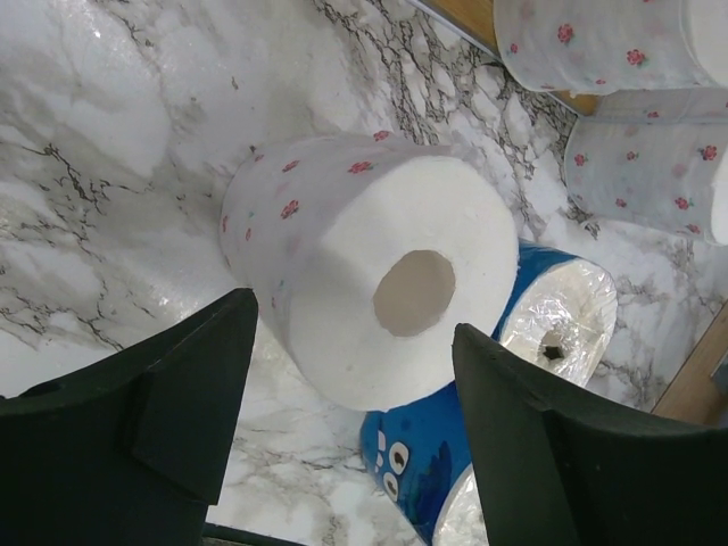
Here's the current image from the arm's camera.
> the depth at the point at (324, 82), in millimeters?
It's roughly 250 mm from the lens.
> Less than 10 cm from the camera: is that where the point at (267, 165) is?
nope
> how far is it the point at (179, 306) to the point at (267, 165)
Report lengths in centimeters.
About 9.7 cm, straight-line.
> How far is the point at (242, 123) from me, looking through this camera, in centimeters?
Close to 23.6 cm.
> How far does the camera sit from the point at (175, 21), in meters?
Roughly 0.206 m from the viewpoint.
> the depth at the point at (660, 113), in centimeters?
Its depth is about 30.6 cm.
